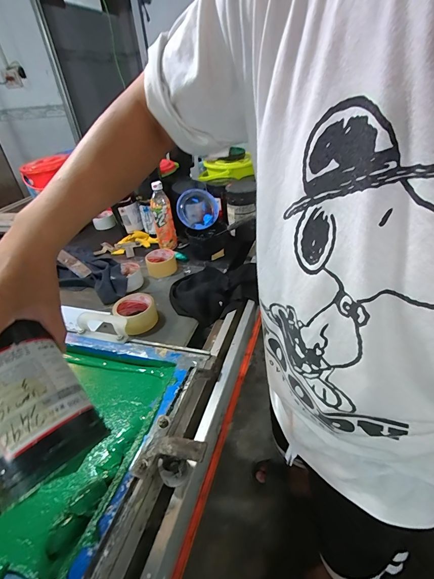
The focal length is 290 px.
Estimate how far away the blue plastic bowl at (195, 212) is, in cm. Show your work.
Endpoints: (176, 209), (219, 209)
Real size ≈ 14.4 cm
Apparent size = 219 - 176 = 43 px
Depth = focal length × real size / apparent size = 290 × 14.4 / 43 = 97.1 cm
